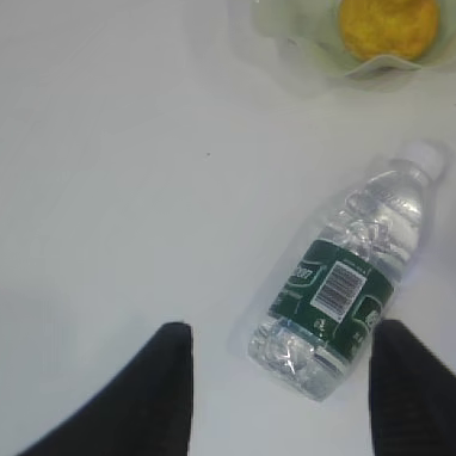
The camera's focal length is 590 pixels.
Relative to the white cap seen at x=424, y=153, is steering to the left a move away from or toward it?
away from
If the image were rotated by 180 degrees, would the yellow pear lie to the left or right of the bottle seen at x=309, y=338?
left
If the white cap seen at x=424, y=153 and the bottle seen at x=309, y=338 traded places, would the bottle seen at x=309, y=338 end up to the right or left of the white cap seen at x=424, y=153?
right
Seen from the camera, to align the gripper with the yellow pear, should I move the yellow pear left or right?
left
